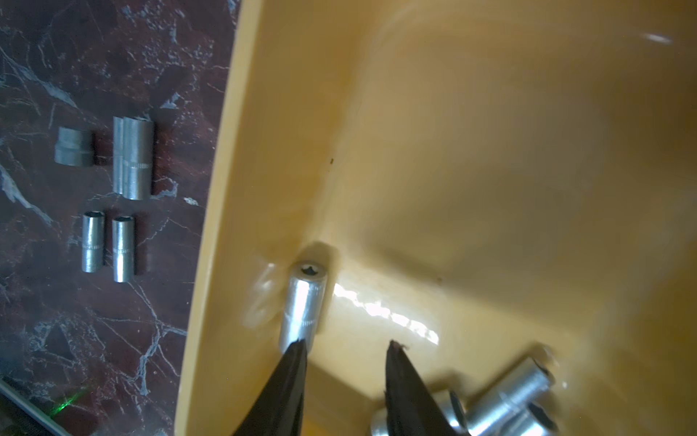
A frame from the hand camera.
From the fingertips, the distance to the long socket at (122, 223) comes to 7.0 in.
